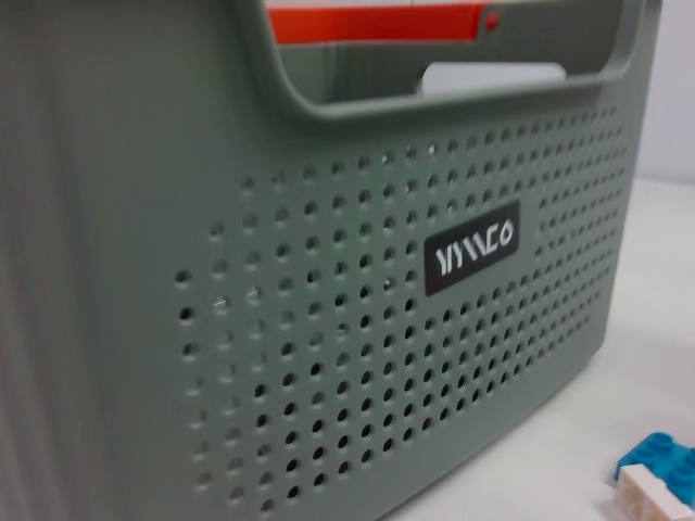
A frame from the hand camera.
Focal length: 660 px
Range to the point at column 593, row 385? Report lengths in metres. In camera coordinates, the point at column 593, row 385 has a depth of 0.355 m.
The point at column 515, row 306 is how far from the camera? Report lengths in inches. The distance between the lens and the point at column 515, row 306 is 10.9 in.
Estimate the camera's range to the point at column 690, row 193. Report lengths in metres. In camera coordinates, the point at column 690, row 193 has a depth of 0.764 m.
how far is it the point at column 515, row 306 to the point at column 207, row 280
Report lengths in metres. The distance of the point at column 515, row 306 from the point at column 207, row 280 is about 0.150 m.
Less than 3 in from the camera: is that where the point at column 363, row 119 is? No
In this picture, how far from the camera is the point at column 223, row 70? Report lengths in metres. The point at column 223, row 70 appears at a camera distance of 0.157 m.
